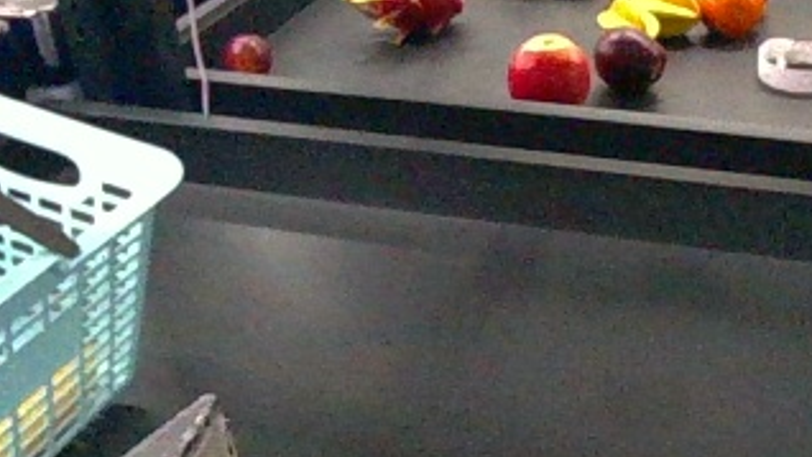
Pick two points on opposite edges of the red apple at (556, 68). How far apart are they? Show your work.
Physical span ≈ 9.2 cm
Edge pixels: (509, 68), (591, 68)
Apparent span = 591 - 509 = 82 px
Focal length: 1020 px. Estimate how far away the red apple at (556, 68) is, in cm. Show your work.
Distance = focal length × physical span / apparent span = 1020 × 9.2 / 82 = 114.4 cm
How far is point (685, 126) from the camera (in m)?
0.971
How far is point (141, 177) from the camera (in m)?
0.635
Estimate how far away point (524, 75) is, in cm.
113.7
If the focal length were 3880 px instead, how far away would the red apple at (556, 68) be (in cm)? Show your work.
Distance = focal length × physical span / apparent span = 3880 × 9.2 / 82 = 435.3 cm
